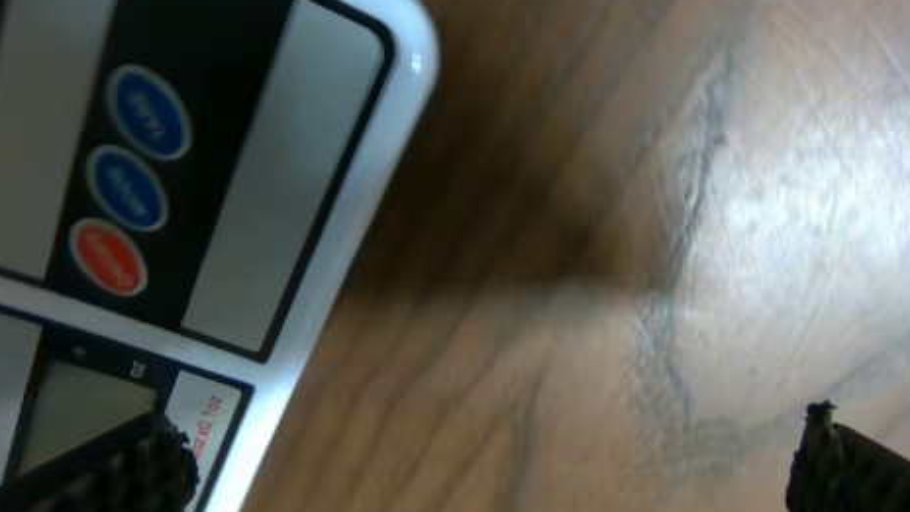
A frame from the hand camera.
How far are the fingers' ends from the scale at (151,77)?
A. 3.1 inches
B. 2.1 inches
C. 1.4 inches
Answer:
A
